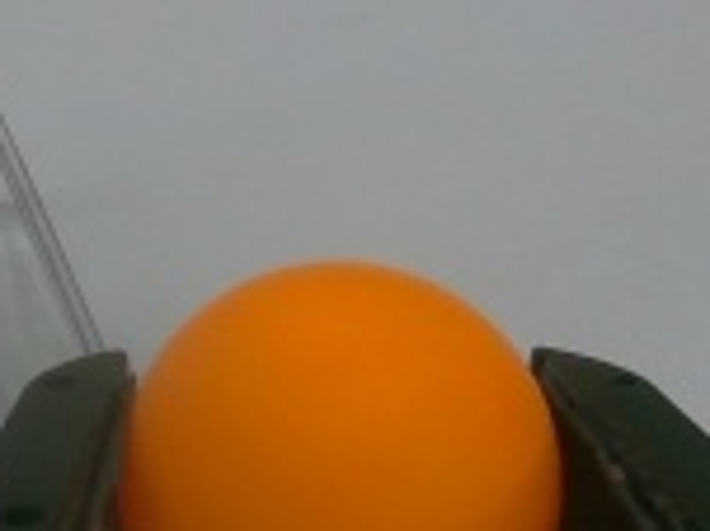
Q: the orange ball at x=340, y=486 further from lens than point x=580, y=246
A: No
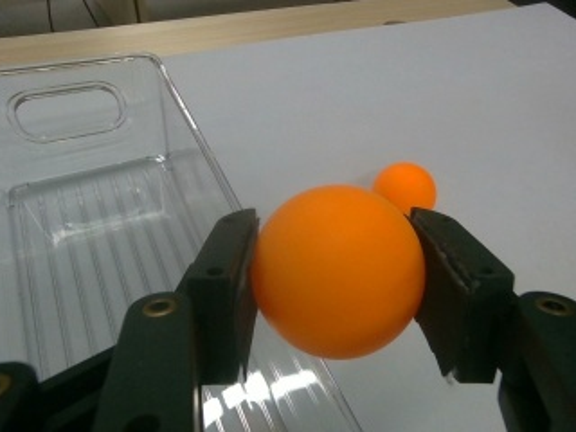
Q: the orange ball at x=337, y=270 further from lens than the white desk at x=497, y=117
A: No
